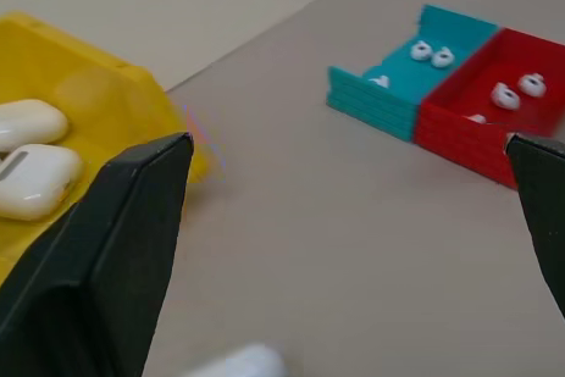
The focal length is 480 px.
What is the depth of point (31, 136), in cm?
29.5
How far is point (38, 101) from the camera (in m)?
0.31
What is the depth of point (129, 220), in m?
0.07
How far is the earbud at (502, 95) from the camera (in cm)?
33.6
